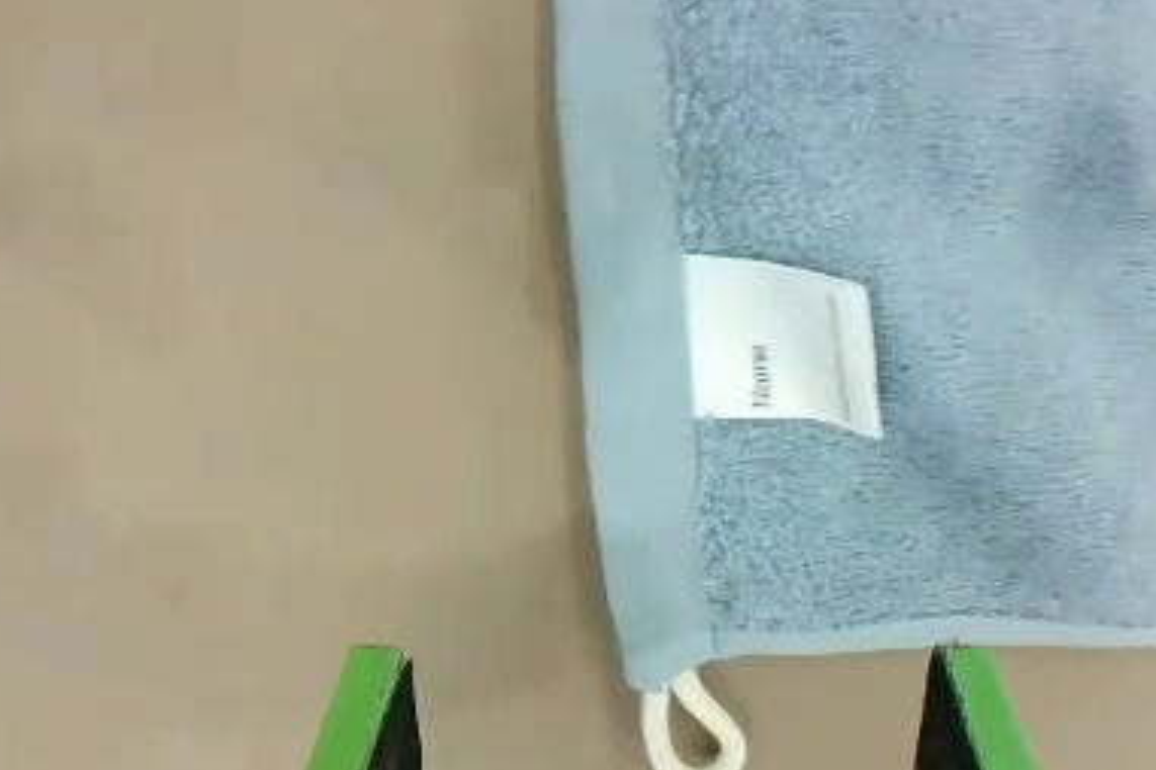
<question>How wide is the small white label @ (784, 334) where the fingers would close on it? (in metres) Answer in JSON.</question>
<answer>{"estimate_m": 0.032}</answer>
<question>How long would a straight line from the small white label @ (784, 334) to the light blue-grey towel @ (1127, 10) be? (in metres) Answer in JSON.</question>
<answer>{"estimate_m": 0.083}</answer>
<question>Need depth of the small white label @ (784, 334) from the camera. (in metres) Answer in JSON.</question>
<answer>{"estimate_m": 0.188}</answer>
